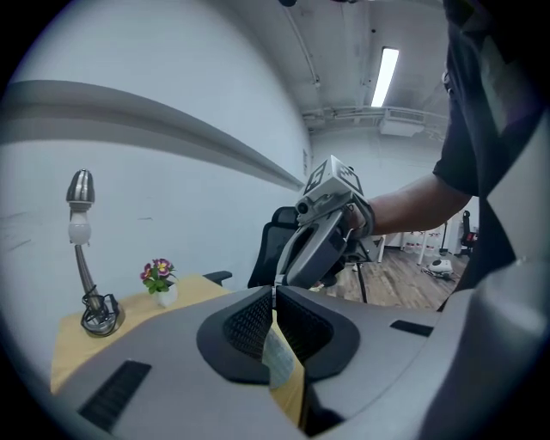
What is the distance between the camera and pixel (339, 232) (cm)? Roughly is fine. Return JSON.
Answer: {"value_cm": 14}
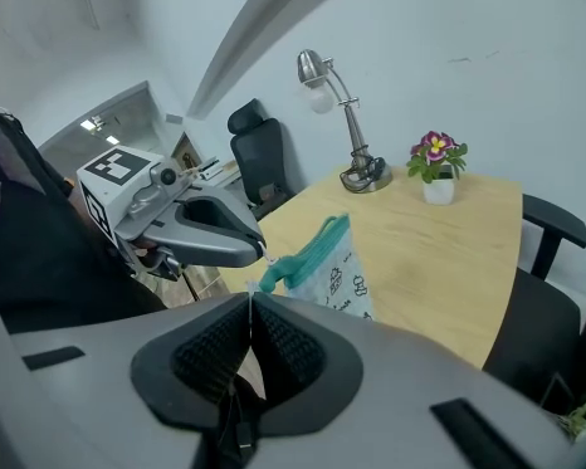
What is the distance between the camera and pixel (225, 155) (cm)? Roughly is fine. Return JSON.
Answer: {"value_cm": 198}
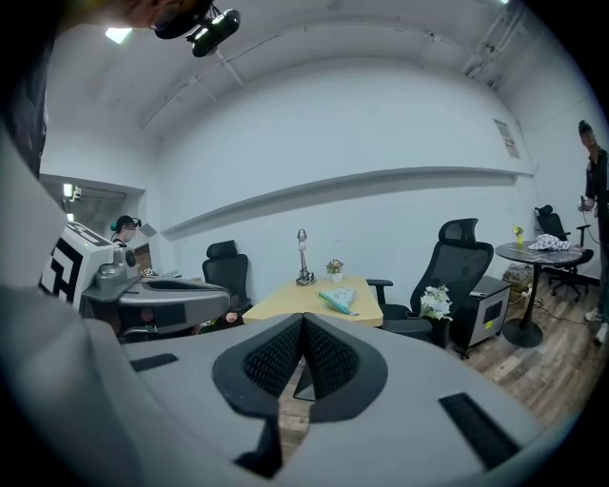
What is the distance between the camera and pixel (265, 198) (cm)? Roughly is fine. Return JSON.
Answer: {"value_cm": 129}
